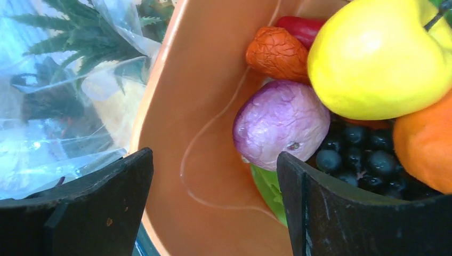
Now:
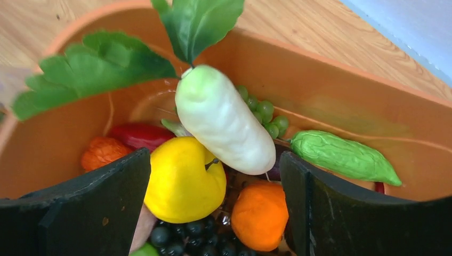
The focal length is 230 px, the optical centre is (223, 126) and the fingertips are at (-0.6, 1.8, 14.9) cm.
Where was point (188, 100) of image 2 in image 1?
out of view
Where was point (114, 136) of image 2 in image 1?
[282, 26]
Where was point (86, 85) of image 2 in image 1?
out of view
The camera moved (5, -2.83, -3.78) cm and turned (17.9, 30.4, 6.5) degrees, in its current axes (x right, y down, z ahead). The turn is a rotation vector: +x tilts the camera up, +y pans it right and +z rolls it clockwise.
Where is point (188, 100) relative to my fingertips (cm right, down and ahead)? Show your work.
Same point in image 1: out of view, so can't triangulate
Depth by eye ≈ 16.2 cm
Right of the camera = (x - centre x) · depth / focal length = (188 - 223) · 16.2 / 230 = -2.5 cm
Down from the camera = (y - centre y) · depth / focal length = (100 - 126) · 16.2 / 230 = -1.8 cm
Offset = (right, down, depth) - fingertips = (-2.5, -1.8, 16.2) - (-0.6, 1.8, 14.9) = (-1.9, -3.6, 1.3) cm
Between the fingers? no
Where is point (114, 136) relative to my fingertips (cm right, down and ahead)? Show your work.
Same point in image 1: (282, 26)
Lens distortion: small
Corrected for the turn = (282, 26) rotated by (-17.9, -30.4, -6.5) degrees = (149, 105)
Shift in x = 149 - 114 = 35 px
Pixels from centre = 149 - 223 = -74 px
Depth = (focal length · move right - pixels from centre · move ahead) / shift = (230 · 5 - (-74) · (-3.78)) / 35 = (1150 - 279.72) / 35 = 870.28 / 35 = 24.9 cm
Right of the camera = (x - centre x) · depth / focal length = (114 - 223) · 24.9 / 230 = -11.8 cm
Down from the camera = (y - centre y) · depth / focal length = (136 - 126) · 24.9 / 230 = 1.1 cm
Offset = (right, down, depth) - fingertips = (-11.8, 1.1, 24.9) - (-0.6, 1.8, 14.9) = (-11.2, -0.7, 10.0) cm
Between the fingers? no
